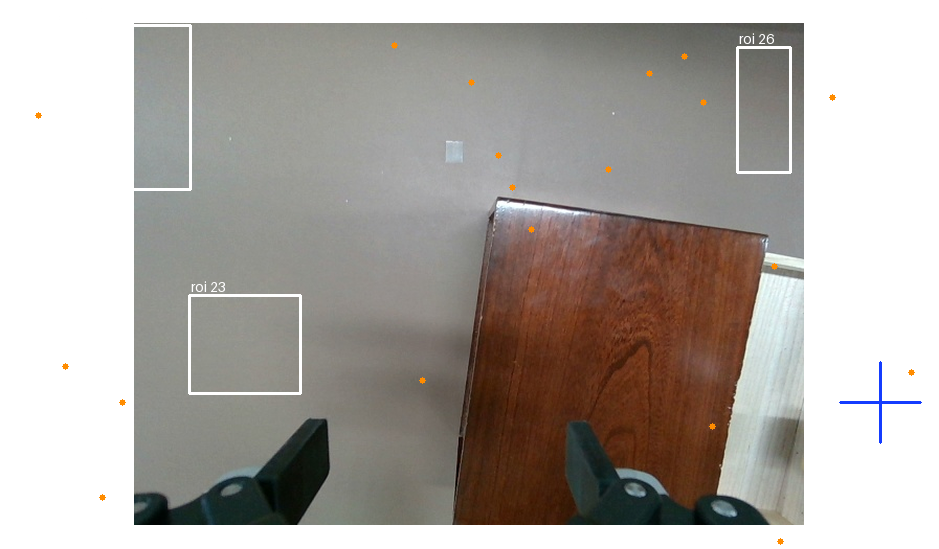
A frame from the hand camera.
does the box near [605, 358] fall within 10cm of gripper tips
no
